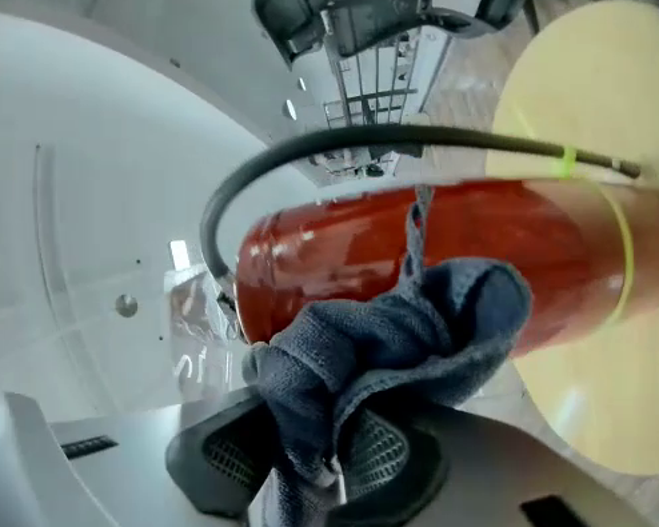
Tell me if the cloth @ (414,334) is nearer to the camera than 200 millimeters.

Yes.

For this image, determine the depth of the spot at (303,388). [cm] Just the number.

7.3

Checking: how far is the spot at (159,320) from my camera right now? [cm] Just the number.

209.7

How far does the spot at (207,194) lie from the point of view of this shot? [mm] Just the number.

3318

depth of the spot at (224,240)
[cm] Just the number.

369.7

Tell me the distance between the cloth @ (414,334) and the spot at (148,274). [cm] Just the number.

312.4

